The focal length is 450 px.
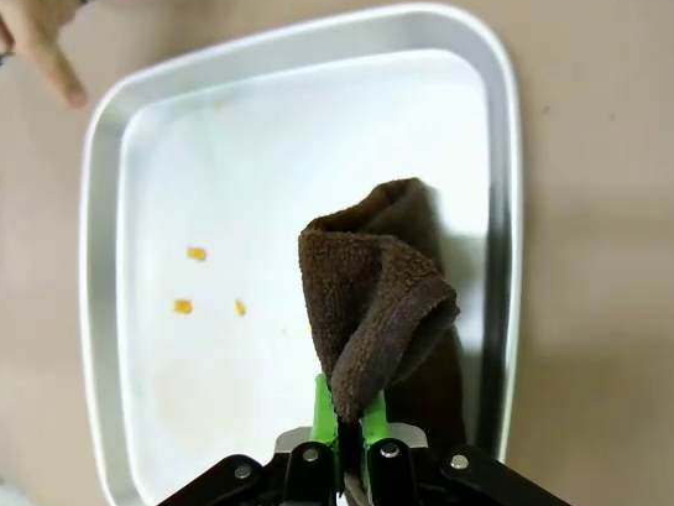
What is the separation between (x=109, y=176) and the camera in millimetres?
314

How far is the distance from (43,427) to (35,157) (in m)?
0.294

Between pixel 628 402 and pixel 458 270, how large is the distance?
0.113m

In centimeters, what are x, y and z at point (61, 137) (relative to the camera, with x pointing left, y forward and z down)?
(26.5, 37.0, -11.3)

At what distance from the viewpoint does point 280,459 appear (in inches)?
3.89

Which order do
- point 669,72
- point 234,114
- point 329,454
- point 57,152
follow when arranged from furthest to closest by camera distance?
point 57,152 > point 234,114 > point 669,72 > point 329,454

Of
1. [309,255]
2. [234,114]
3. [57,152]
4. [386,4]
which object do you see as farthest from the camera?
[57,152]

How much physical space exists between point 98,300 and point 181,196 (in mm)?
107

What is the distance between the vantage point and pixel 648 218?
0.180 metres

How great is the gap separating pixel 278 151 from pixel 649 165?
0.671 feet

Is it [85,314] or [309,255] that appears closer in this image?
[309,255]

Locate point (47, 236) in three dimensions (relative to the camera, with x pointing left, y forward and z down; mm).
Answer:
(282, 378, -18)

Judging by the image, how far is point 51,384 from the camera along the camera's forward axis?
0.385 m

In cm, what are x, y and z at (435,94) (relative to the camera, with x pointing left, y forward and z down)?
(-5.2, 22.4, -8.3)

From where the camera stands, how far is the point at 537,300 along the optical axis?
0.205 m

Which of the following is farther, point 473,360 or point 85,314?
point 85,314

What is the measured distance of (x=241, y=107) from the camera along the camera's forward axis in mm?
275

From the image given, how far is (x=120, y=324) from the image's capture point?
32.0cm

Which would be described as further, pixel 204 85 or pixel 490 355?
pixel 204 85

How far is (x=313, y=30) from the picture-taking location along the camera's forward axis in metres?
0.232

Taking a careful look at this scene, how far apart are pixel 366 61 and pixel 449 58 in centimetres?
4.7

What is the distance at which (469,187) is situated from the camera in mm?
218

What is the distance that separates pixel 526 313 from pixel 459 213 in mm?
60
